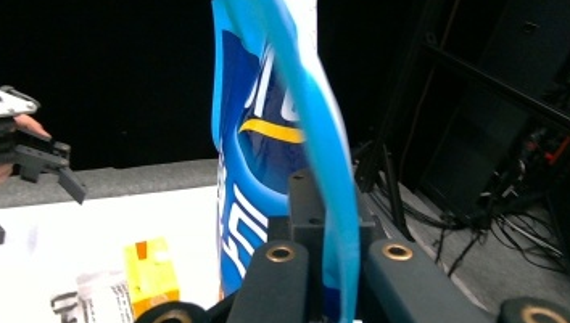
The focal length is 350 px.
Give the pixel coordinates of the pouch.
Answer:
(271,130)

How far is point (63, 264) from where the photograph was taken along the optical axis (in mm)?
400

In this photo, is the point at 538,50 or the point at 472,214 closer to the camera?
the point at 538,50

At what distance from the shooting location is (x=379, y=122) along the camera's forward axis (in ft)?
4.896

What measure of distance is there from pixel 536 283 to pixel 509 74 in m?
0.862

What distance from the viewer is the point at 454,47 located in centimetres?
125.4

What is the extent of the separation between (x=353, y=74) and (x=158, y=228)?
1145mm

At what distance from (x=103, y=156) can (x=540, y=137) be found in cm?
192.7

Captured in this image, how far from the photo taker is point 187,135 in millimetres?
1522

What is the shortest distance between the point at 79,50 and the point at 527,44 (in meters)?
1.522

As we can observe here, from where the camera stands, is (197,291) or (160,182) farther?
(160,182)

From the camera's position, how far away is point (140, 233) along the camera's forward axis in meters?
0.468

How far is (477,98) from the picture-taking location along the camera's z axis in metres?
1.355

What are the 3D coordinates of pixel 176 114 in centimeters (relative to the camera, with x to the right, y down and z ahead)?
(-44.5, -19.1, 144.5)

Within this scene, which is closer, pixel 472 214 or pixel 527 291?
pixel 527 291

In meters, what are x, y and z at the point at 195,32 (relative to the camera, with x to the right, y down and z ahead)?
(-0.323, -0.465, 1.280)

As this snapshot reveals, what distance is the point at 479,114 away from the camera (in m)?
1.370

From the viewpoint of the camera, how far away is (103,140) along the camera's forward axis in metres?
1.414
